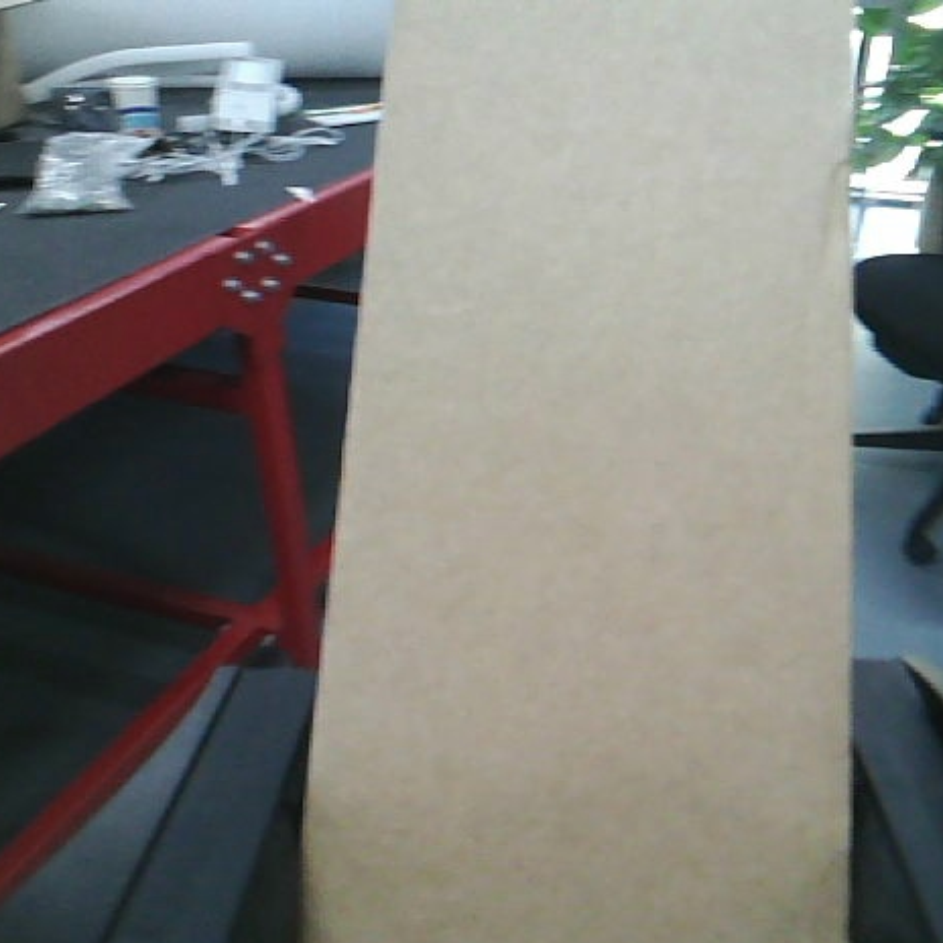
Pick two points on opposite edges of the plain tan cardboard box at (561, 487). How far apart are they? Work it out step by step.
Actual span ~ 4.7 cm
Edges: (341, 485), (849, 490)
Span in the image = sqrt((849 - 341)**2 + (490 - 485)**2) = 508 px
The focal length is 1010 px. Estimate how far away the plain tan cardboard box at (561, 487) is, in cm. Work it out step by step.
Distance = focal length * actual span / span in the image = 1010 * 4.7 / 508 = 9.3 cm
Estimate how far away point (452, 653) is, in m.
0.089
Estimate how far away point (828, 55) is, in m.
0.099
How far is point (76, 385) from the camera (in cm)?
103.9
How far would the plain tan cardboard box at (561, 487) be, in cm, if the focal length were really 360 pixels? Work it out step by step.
Distance = focal length * actual span / span in the image = 360 * 4.7 / 508 = 3.3 cm
